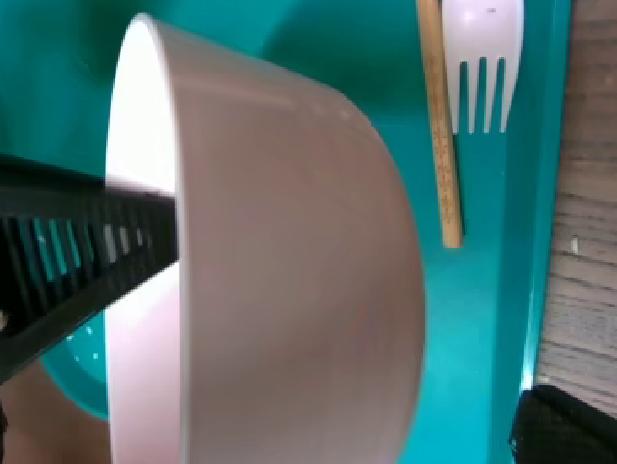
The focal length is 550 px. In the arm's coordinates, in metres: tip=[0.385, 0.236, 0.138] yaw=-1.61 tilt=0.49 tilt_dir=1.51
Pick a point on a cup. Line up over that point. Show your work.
Cup: at (265, 339)
Spot straight below the gripper: (281, 379)
Error right in the image: about -0.003 m
Error up in the image: about 0.007 m
Image right, in the arm's axes = (cos(yaw), sin(yaw)) = (cos(-1.61), sin(-1.61)) = (-0.039, -0.999)
Image up, in the arm's axes = (-sin(yaw), cos(yaw)) = (0.999, -0.039)
Move = error right * image right + error up * image up = -0.003 * (-0.039, -0.999) + 0.007 * (0.999, -0.039) = (0.007, 0.003) m
New position = tip + move = (0.385, 0.236) + (0.007, 0.003) = (0.392, 0.239) m
Length of the move = sqrt(0.007^2 + 0.003^2) = 0.008 m
Lined up before moving (within 0.02 m)? 0.008 < 0.02, so yes
